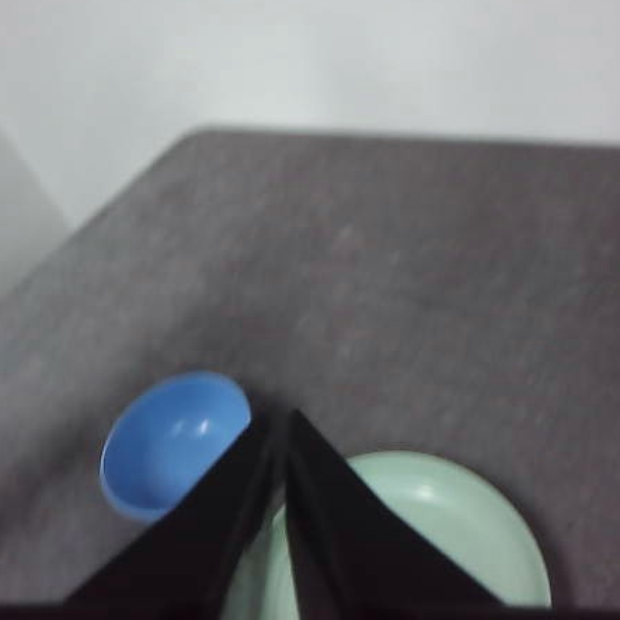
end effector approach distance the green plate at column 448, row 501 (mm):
273
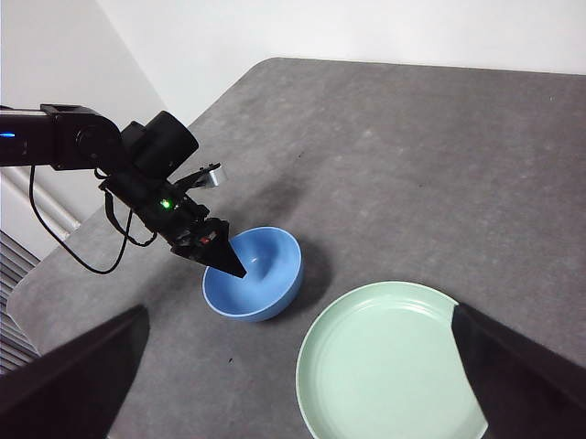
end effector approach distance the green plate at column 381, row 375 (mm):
240
